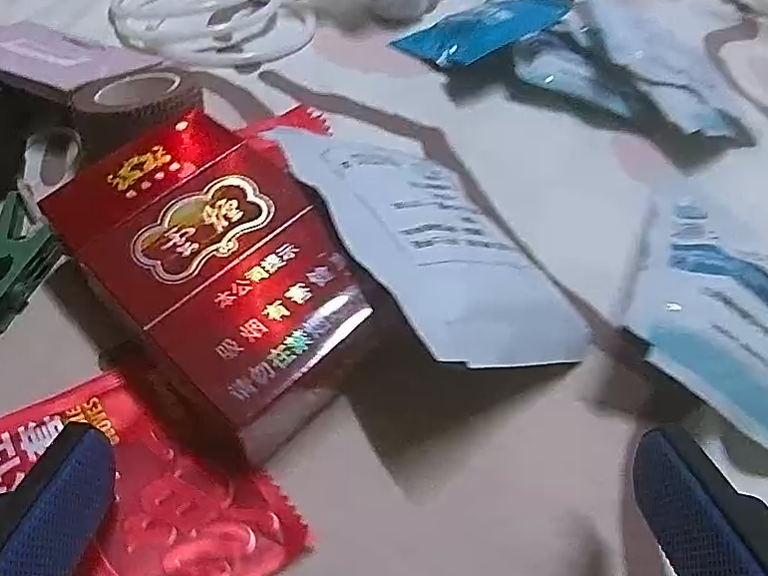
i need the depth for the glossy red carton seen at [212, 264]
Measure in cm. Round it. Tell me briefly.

Looks like 14 centimeters.

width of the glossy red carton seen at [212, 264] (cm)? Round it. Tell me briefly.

Around 5 centimeters across.

